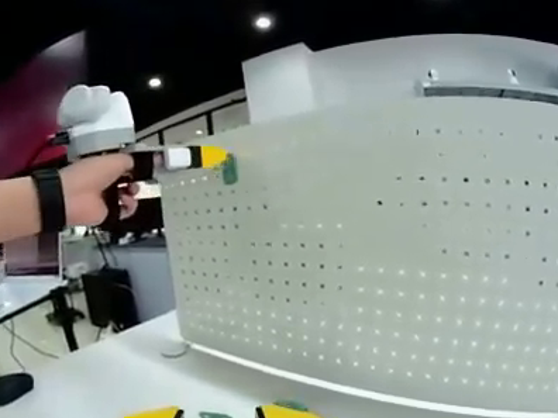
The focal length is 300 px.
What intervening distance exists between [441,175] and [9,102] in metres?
0.962

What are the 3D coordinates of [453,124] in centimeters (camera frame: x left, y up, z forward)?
(-19.3, 10.1, 27.9)

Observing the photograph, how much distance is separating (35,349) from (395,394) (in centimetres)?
282.6

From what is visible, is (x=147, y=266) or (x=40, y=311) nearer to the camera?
(x=147, y=266)

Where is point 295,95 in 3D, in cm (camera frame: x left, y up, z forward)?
(-19.0, 109.4, 271.0)

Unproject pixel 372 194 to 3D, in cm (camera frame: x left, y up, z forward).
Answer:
(-10.8, 1.9, 33.3)

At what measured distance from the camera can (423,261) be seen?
0.306 metres

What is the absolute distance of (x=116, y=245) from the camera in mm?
2532

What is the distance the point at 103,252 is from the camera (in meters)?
2.308

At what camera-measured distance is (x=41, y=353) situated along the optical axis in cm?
166.5

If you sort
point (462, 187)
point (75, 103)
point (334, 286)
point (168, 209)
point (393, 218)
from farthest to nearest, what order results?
1. point (168, 209)
2. point (334, 286)
3. point (393, 218)
4. point (462, 187)
5. point (75, 103)

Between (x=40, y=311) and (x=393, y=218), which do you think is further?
(x=40, y=311)

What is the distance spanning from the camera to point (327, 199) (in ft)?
1.182

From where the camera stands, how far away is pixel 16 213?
17.1cm

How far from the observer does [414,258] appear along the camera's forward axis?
0.311m

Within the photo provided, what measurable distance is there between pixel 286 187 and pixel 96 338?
101.03 inches

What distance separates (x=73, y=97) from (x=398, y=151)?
336 millimetres

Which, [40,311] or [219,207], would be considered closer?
[219,207]

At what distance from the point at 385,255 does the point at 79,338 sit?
2.770 m

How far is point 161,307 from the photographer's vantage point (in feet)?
7.360

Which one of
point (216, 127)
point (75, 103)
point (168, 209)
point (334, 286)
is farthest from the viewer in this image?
point (216, 127)

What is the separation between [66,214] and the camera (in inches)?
8.39

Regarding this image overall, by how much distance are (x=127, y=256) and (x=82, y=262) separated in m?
2.273
